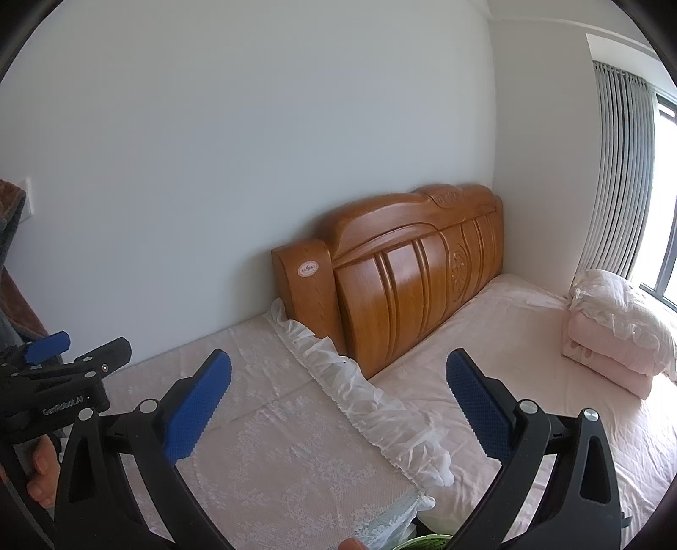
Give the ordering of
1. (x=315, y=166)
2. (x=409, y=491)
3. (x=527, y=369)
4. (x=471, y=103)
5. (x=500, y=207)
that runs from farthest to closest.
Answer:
(x=500, y=207) → (x=471, y=103) → (x=527, y=369) → (x=315, y=166) → (x=409, y=491)

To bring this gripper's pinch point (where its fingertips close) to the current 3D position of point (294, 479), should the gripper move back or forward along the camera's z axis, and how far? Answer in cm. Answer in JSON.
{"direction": "forward", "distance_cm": 18.9}

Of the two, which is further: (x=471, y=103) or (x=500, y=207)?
(x=500, y=207)

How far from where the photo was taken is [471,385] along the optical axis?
86mm

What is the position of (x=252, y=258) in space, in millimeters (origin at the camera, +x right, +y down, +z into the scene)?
(-225, -54, 666)

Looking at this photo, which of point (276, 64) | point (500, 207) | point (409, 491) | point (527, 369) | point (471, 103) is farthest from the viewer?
point (500, 207)

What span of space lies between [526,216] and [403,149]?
107.0 cm

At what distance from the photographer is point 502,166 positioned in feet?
4.335

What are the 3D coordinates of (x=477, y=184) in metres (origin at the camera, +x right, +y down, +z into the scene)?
(0.796, -0.542, 1.270)

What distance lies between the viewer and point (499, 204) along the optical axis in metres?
1.374

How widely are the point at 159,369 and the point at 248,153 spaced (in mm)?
583

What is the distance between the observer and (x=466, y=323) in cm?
111.0

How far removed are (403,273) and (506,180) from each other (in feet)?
3.834

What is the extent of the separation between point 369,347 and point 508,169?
4.722 ft

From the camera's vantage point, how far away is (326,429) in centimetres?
40.9

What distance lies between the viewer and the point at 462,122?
1.014 meters

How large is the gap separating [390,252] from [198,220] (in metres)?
0.571

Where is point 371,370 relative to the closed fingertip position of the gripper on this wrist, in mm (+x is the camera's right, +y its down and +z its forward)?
(117, 281, 738)

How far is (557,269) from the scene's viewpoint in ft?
4.040

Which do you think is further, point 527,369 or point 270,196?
point 527,369

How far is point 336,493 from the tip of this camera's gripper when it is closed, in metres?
0.335

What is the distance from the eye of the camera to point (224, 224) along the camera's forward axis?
58.9 cm

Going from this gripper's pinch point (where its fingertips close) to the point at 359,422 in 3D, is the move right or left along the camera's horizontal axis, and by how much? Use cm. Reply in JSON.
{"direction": "right", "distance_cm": 3.7}

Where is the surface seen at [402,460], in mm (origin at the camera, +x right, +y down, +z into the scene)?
(105, 293, 338)

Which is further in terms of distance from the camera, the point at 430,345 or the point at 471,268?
the point at 471,268

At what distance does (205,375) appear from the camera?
0.091m

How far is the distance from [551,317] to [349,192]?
126.5 cm
